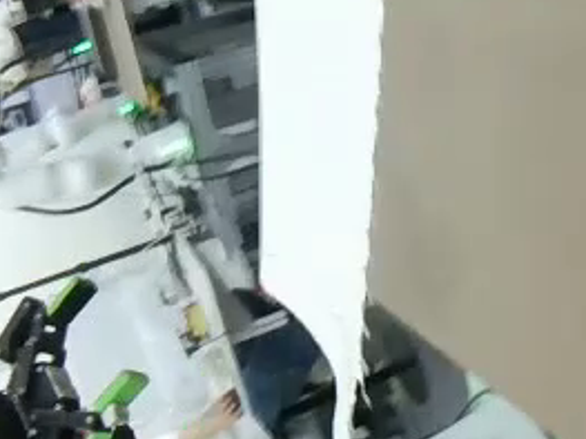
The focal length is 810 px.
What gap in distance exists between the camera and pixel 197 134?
246.0cm

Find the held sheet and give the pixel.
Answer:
[310,88]

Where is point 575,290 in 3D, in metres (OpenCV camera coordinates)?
(0.179, 0.046, 0.493)

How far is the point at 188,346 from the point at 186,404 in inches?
8.64

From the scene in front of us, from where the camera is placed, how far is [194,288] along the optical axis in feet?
9.145

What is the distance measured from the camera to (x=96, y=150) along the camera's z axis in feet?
8.619

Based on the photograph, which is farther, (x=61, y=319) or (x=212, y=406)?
(x=212, y=406)

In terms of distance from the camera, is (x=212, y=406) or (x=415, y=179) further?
(x=212, y=406)

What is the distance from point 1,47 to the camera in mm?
2249

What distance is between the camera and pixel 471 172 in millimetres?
579

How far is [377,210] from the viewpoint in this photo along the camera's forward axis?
781mm

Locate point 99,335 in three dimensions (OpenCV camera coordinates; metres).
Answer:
(-0.728, 0.429, 2.956)

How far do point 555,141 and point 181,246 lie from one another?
246.7 centimetres

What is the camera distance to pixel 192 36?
8.681 ft

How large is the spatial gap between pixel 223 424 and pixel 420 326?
7.319ft

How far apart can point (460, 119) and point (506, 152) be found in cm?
5.8

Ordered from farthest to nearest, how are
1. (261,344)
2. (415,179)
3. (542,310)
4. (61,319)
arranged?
(261,344) > (415,179) > (61,319) > (542,310)

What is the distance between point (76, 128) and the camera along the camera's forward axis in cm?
282.6
